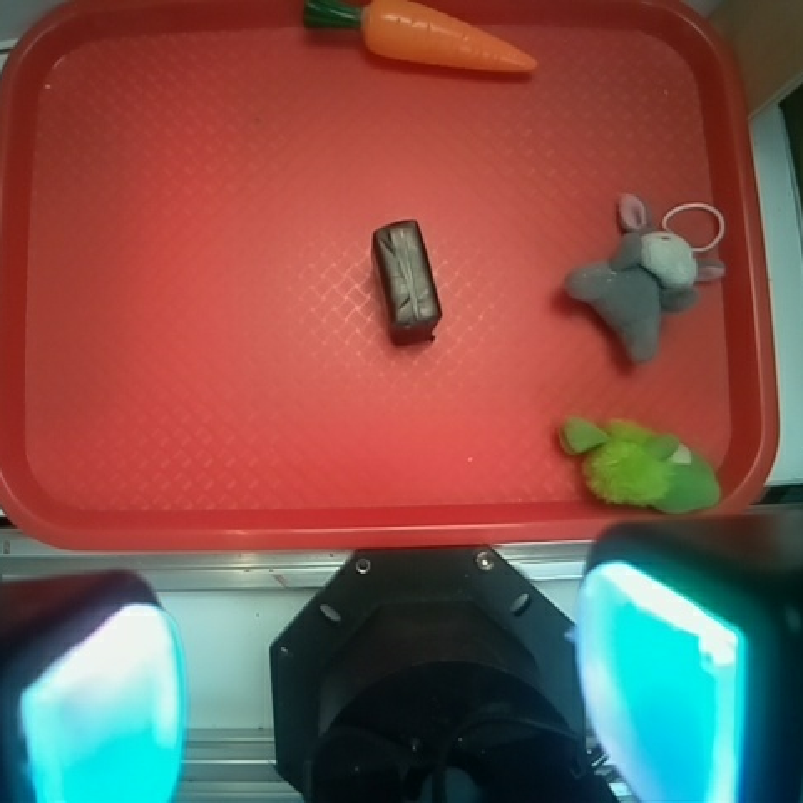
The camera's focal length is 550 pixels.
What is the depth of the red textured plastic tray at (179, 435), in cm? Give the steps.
Real span ~ 25.9 cm
Edges: (378, 61), (378, 544)
Span in the image = 544 - 61 = 483 px
Distance = focal length * real span / span in the image = 550 * 25.9 / 483 = 29.5 cm
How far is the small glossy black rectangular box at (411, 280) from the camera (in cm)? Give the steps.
Real span ~ 2.2 cm
Edges: (382, 287), (431, 277)
Span in the image = sqrt((431 - 382)**2 + (287 - 277)**2) = 50 px
Distance = focal length * real span / span in the image = 550 * 2.2 / 50 = 24.2 cm
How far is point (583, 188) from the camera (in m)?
0.293
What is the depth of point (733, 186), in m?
0.285
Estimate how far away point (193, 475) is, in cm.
27.9
